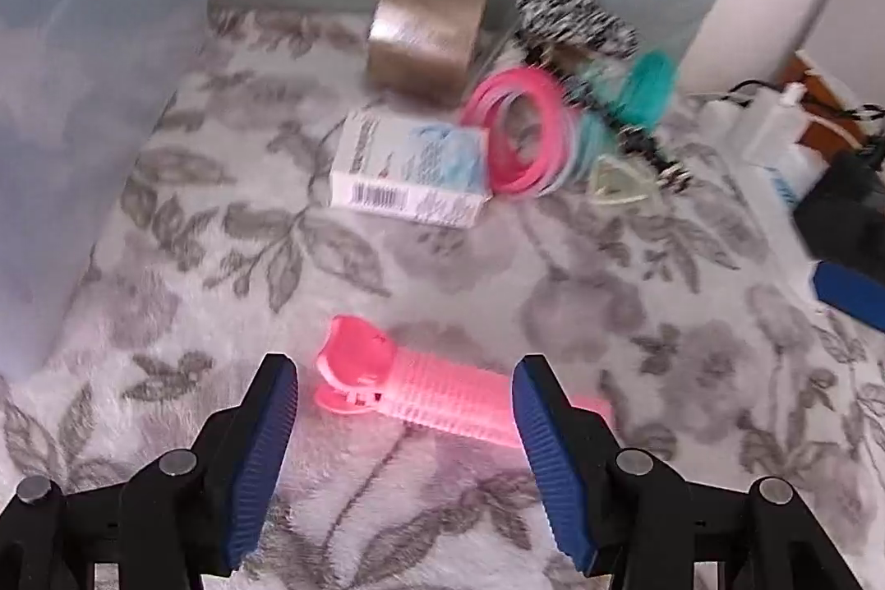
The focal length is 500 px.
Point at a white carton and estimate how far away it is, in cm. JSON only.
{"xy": [403, 173], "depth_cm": 24.7}
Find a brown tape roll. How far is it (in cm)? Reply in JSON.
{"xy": [423, 34], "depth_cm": 28.0}
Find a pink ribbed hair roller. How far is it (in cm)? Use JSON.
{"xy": [436, 392], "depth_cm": 16.6}
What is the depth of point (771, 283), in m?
0.273
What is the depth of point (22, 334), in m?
0.157
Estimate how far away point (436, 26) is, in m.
0.279
